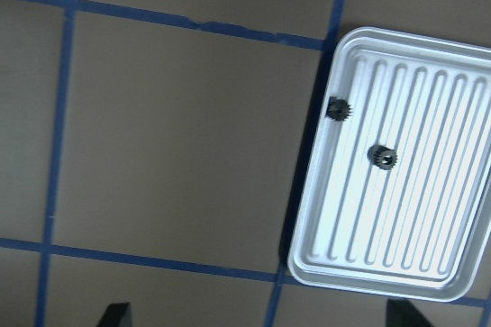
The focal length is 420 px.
<question>Looking at this frame, should the TCP go left to align with the small dark bearing gear at column 338, row 107? (yes/no)</question>
<answer>no</answer>
<question>Project the fingertip-to-small dark bearing gear at column 338, row 107 vector onto the approach axis: how long is it?</question>
<answer>roughly 9.6 inches</answer>
<question>Find the gripper-frame vertical offset from the pointing axis to the small dark bearing gear at column 338, row 107.</question>
<answer>3.1 inches up</answer>
